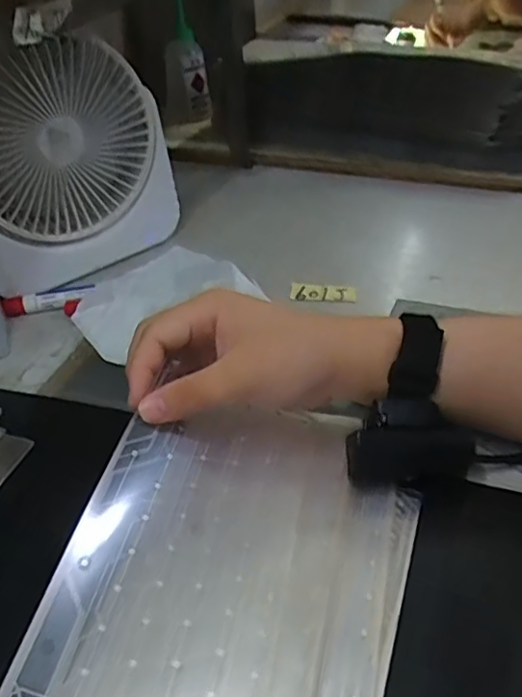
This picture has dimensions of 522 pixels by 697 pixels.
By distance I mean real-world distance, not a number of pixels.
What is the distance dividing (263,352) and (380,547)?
12.1 centimetres

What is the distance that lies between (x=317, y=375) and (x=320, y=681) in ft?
0.50

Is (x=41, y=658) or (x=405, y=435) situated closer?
(x=41, y=658)

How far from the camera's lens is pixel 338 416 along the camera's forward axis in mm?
403

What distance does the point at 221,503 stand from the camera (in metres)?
0.35

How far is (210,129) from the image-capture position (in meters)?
0.86

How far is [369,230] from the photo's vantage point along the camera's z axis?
0.60 meters

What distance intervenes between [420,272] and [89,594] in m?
0.39

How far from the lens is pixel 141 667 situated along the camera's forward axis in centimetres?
28.7

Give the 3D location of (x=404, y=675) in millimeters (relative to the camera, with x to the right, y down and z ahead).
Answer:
(65, 148, 288)

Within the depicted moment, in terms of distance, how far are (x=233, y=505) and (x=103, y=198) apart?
325 millimetres

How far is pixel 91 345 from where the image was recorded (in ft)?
1.64

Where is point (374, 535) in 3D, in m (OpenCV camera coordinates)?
(0.061, 0.101, 0.341)

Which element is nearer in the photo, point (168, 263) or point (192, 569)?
point (192, 569)

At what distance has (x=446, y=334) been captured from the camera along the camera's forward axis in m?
0.36

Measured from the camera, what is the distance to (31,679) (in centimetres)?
27.1

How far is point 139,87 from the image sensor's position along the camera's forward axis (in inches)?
20.77

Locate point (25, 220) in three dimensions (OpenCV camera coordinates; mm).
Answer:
(-197, -107, 529)

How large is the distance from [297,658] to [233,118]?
0.63m

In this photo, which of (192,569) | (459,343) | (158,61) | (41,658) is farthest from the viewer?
(158,61)

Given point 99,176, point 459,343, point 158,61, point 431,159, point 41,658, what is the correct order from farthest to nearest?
point 158,61
point 431,159
point 99,176
point 459,343
point 41,658

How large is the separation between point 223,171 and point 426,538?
1.718 ft
